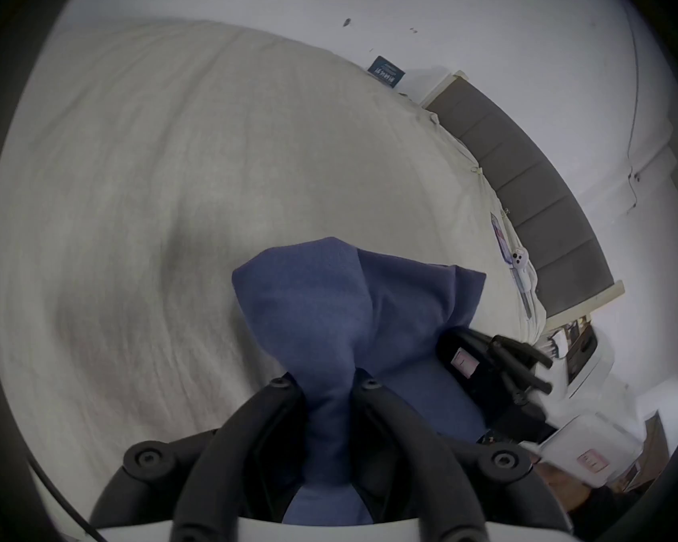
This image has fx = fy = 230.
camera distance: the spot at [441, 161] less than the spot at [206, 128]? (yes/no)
No.
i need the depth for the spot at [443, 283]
156 millimetres.
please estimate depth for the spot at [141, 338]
82 millimetres.
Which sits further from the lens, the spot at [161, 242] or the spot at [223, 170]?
The spot at [223, 170].
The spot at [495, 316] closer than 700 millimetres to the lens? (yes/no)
Yes.
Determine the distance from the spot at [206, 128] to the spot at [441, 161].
541 millimetres.
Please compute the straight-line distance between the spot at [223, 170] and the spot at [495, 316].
433 millimetres.
